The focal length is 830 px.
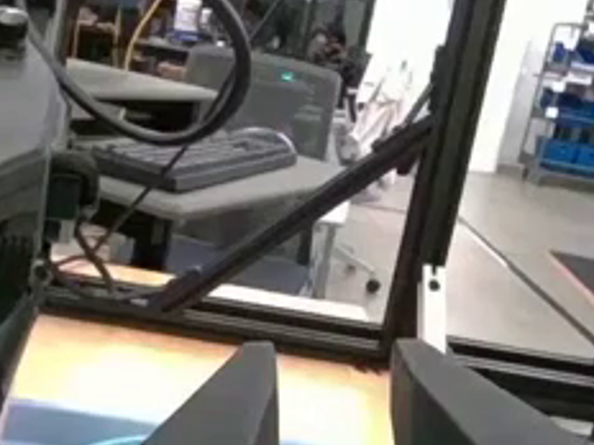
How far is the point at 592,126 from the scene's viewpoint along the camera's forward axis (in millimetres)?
6268

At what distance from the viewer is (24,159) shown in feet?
0.729

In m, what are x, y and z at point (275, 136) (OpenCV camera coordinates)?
(-0.045, -0.165, 1.601)

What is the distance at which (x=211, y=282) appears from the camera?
76.3cm

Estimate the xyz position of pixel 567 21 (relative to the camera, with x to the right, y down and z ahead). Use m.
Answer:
(1.946, -1.459, 6.117)

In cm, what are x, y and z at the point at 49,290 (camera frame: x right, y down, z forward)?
(-22.9, 6.2, 75.1)

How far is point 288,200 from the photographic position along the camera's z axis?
1.265 metres

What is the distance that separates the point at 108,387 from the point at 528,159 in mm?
6021

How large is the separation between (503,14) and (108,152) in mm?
563

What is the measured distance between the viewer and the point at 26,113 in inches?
8.99

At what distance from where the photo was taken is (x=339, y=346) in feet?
2.586

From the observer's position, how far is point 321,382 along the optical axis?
28.65 inches

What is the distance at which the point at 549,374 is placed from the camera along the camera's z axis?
835 millimetres

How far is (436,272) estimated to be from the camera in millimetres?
773
